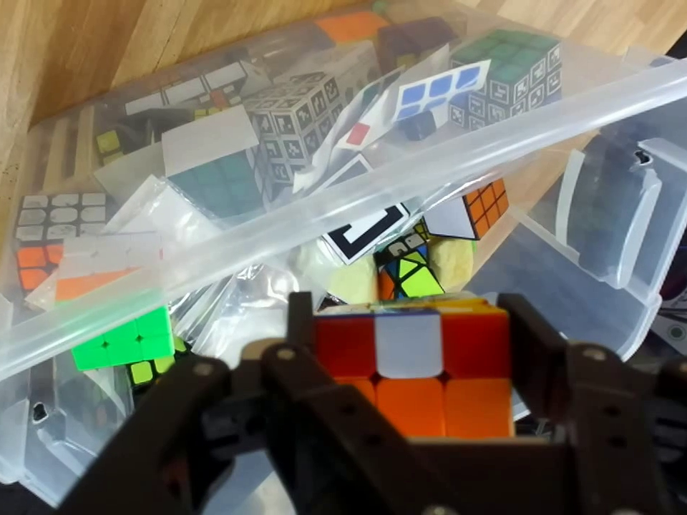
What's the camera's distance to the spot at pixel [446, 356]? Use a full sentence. The depth of the spot at pixel [446, 356] is 152 millimeters.
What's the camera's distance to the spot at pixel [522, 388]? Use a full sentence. The depth of the spot at pixel [522, 388] is 149 millimeters.
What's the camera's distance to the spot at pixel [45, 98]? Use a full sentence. The depth of the spot at pixel [45, 98] is 405 millimeters.
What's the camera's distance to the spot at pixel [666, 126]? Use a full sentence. The depth of the spot at pixel [666, 126] is 336 millimeters.
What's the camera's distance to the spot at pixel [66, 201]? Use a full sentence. The depth of the spot at pixel [66, 201] is 327 millimeters.
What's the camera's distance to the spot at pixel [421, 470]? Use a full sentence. The depth of the spot at pixel [421, 470] is 77 millimeters.
